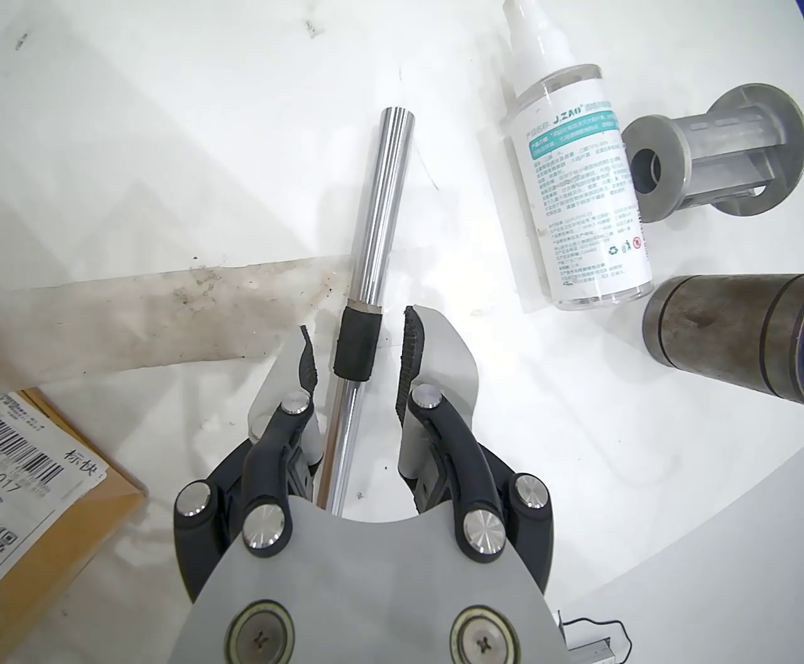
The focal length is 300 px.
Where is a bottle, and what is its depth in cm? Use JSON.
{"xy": [562, 127], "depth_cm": 11.4}
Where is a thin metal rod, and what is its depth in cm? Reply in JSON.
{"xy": [397, 123], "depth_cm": 13.7}
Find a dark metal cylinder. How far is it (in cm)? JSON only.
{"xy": [682, 332], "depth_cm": 13.7}
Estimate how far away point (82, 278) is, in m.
0.148
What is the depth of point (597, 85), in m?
0.109
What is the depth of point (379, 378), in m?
0.159
